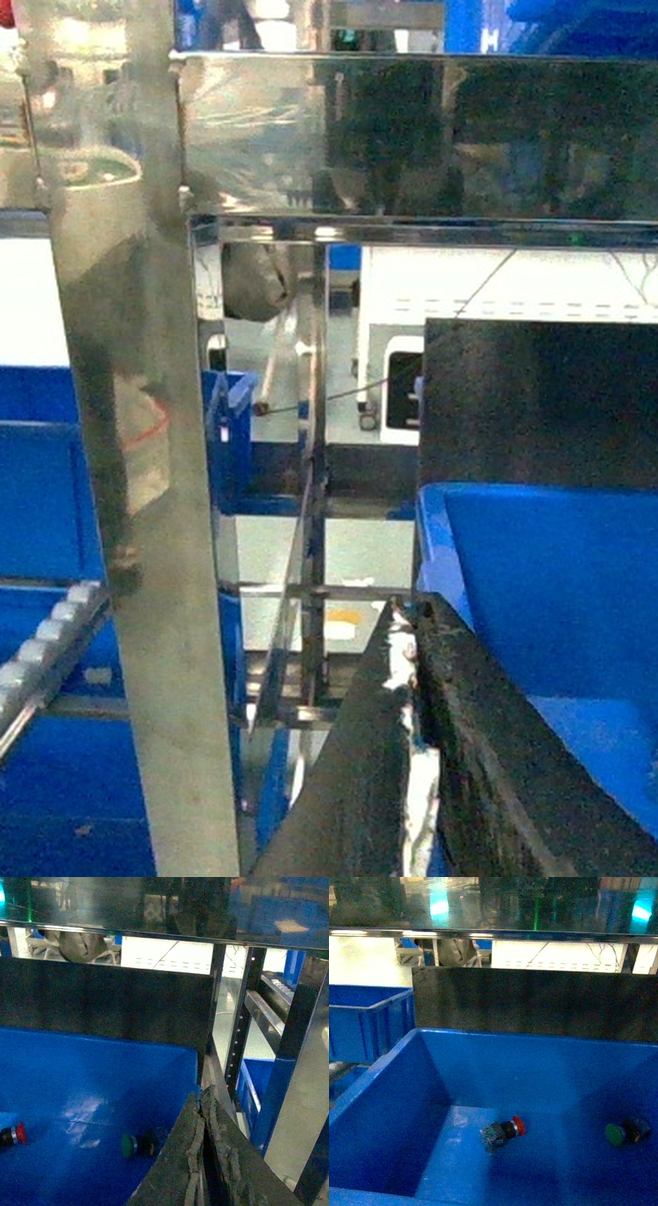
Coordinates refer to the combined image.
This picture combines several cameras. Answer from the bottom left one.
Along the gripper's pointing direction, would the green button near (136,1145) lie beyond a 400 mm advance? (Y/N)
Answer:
N
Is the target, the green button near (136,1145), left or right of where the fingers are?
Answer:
Easy: left.
